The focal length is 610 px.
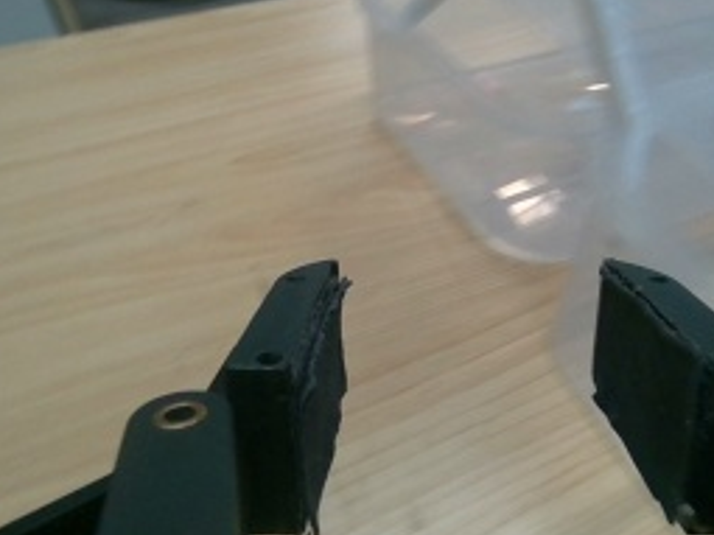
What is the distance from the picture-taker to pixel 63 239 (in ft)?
0.999

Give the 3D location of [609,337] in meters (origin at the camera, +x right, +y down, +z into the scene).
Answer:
(0.039, 0.011, 0.092)

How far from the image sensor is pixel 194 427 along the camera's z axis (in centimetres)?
6.7

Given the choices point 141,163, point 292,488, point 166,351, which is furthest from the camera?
point 141,163

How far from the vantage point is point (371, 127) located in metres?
0.364

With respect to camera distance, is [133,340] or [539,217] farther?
[539,217]

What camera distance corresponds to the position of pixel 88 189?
0.330 meters

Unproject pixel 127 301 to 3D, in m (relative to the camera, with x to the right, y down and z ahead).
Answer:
(-0.101, 0.015, 0.278)

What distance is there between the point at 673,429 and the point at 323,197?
0.858 ft

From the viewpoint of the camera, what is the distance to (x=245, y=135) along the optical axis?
0.359 m

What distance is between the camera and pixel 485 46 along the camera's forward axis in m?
0.427

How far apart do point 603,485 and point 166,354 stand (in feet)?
0.590

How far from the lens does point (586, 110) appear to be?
0.371 metres

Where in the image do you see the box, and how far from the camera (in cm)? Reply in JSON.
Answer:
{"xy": [513, 161], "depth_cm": 33.4}

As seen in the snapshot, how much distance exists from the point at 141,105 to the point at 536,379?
0.938 feet

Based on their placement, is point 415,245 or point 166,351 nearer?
point 166,351

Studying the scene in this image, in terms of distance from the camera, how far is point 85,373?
25.3 cm

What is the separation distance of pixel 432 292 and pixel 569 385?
7.3 centimetres
